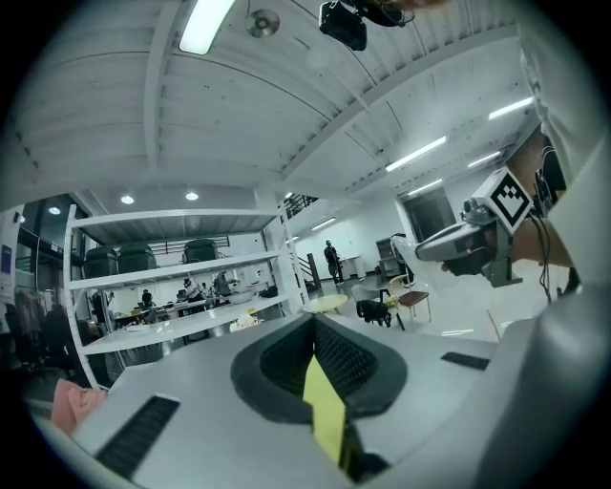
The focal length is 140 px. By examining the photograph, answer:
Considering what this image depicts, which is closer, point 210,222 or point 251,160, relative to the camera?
point 210,222

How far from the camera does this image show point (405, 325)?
5.696 ft

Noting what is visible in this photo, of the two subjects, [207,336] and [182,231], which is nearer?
[182,231]

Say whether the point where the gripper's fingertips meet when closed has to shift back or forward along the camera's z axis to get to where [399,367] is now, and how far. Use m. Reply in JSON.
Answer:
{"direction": "back", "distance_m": 0.060}

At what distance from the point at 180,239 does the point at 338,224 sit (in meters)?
4.558

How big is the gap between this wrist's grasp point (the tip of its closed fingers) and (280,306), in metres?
1.959

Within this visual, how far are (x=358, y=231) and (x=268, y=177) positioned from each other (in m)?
3.478

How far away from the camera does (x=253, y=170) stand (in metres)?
2.060

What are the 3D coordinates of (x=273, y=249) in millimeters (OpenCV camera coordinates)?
(-471, 74, 1895)

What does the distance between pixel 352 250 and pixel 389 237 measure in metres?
1.290

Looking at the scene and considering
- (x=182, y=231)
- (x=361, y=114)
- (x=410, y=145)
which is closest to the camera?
(x=182, y=231)

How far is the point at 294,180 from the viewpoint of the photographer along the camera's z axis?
262.9 cm

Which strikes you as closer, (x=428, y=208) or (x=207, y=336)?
(x=207, y=336)

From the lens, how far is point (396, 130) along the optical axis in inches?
71.81

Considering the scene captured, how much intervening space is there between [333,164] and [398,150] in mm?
1447

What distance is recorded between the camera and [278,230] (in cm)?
200.0

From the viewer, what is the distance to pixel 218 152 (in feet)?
5.059

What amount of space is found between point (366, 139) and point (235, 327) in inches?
113.38

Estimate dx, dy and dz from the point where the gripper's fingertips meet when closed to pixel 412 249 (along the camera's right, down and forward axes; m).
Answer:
(0.181, -0.043, 0.119)

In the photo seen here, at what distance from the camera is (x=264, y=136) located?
5.148 feet

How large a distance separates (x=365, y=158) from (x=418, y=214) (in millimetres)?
4334

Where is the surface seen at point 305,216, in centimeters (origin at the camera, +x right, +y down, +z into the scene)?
(-9.5, -95.8, 487.8)

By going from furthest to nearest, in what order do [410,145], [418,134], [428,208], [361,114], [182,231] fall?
1. [428,208]
2. [410,145]
3. [418,134]
4. [361,114]
5. [182,231]

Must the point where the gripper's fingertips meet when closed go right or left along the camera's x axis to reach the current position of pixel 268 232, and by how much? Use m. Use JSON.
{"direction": "left", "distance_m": 0.556}

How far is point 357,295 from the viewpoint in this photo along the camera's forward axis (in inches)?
69.61

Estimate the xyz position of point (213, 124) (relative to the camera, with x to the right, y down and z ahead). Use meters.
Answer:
(-1.051, -1.320, 1.144)

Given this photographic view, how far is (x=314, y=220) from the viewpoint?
4.764 m
